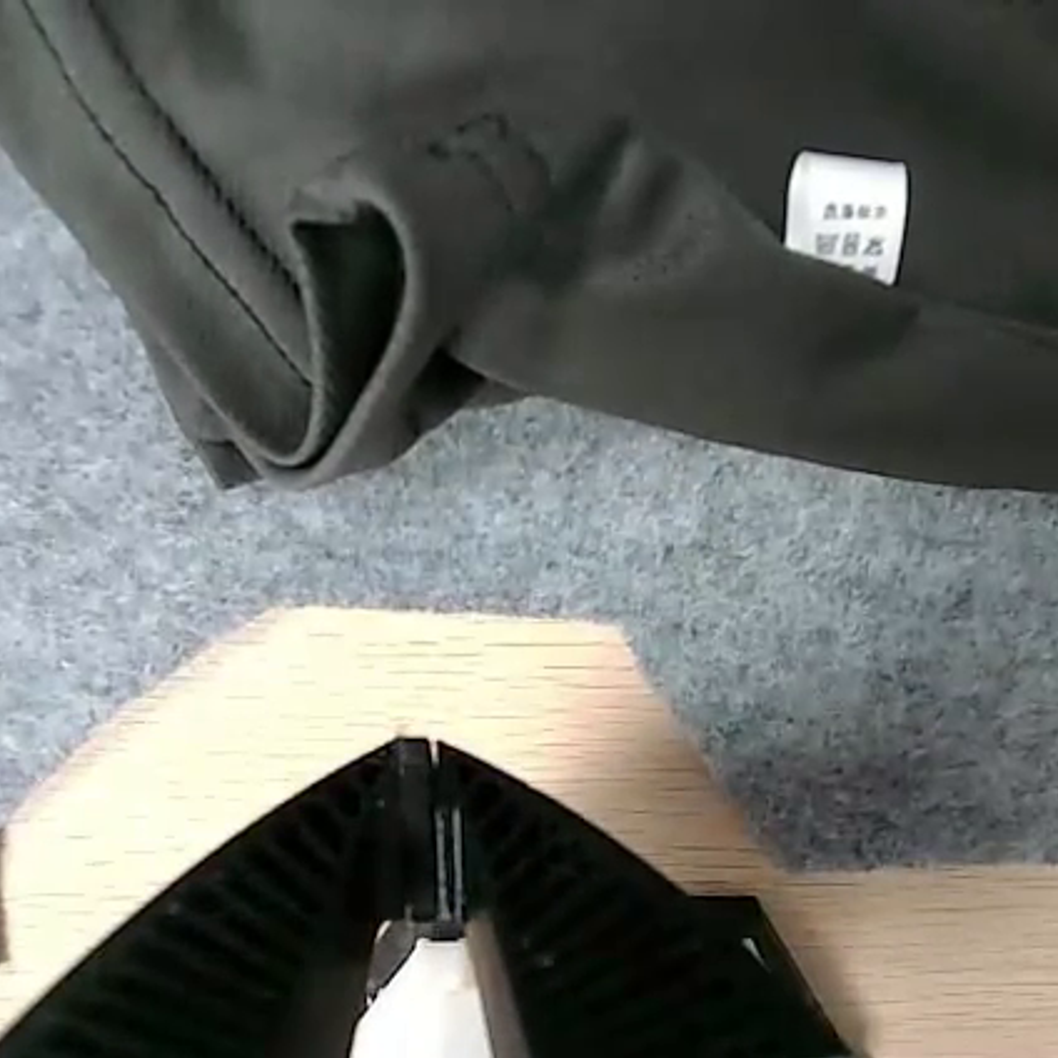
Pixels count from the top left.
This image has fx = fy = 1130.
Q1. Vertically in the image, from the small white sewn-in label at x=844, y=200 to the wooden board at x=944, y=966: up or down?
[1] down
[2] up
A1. 1

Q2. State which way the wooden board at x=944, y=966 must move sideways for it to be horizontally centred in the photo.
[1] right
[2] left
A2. 2

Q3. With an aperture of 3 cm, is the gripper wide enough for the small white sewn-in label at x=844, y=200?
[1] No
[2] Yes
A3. 2

